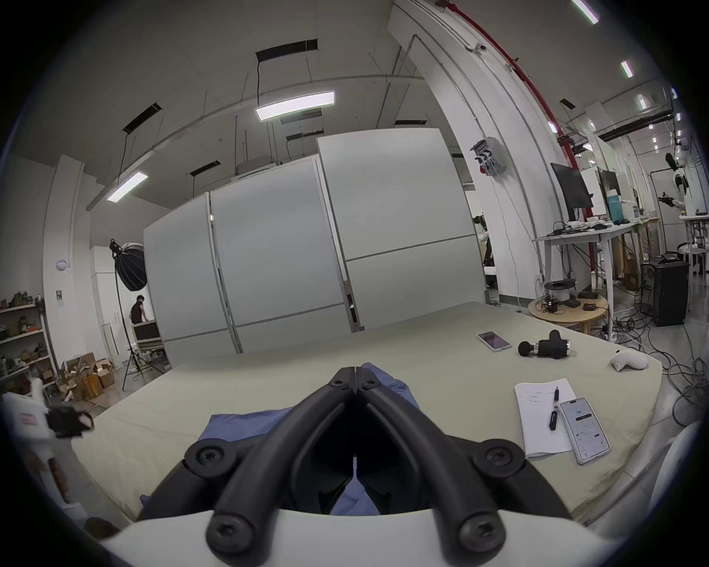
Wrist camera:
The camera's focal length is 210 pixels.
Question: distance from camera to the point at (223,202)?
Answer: 1.50 m

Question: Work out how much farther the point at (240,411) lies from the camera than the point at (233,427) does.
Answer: 0.09 m

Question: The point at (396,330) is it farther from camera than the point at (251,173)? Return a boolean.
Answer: false

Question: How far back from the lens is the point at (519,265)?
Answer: 1.84 m

